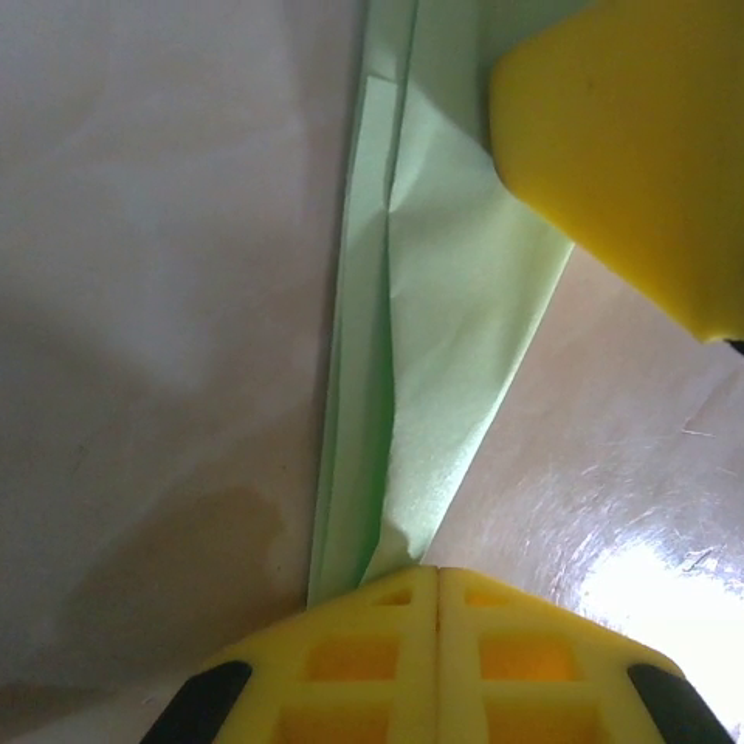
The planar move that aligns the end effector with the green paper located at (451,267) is 0.2 cm right and 5.0 cm up.
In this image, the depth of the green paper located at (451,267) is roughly 7.9 cm.
